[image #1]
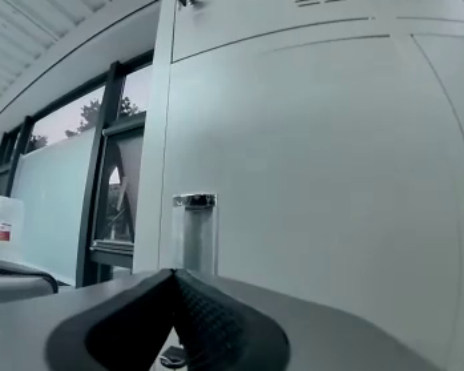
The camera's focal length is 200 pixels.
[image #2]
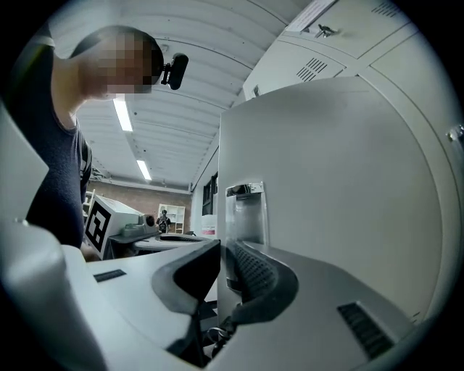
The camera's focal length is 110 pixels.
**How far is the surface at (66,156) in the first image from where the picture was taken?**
About 1295 millimeters.

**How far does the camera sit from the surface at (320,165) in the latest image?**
About 84 millimeters.

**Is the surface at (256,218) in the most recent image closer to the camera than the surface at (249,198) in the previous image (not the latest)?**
Yes.

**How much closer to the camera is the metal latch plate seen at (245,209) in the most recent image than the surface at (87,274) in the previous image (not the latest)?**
829 millimeters.

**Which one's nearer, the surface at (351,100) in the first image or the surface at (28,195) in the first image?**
The surface at (351,100) in the first image.

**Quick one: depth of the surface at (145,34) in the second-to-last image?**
About 1147 millimeters.

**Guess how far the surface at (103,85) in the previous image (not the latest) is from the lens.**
About 1408 millimeters.

